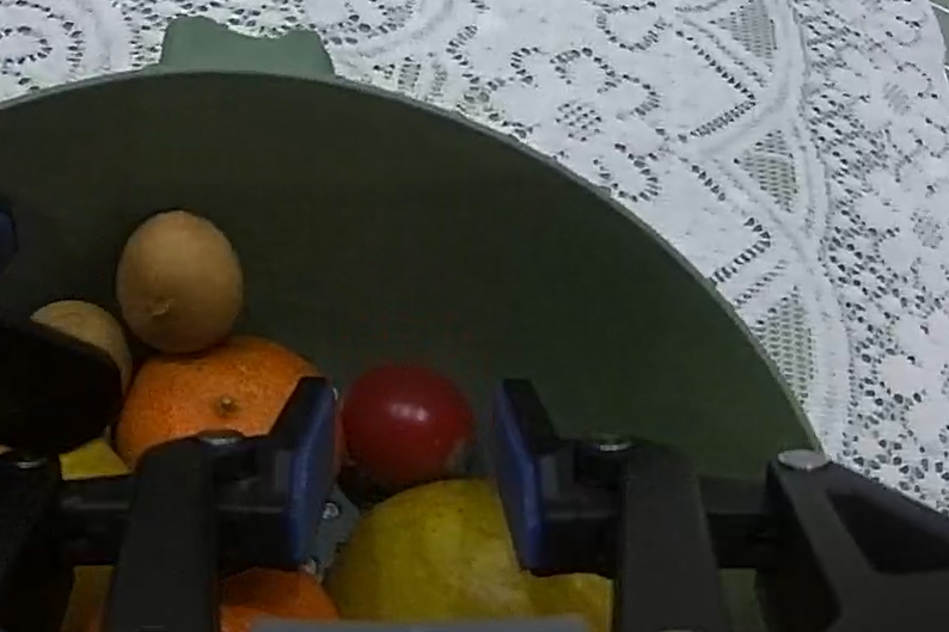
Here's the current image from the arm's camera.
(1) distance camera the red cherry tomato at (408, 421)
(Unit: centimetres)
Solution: 16.1 centimetres
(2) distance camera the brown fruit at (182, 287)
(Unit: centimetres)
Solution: 16.6 centimetres
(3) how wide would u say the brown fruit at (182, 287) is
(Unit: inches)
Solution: 1.0 inches
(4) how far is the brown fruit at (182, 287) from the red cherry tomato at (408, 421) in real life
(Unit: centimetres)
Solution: 4.9 centimetres
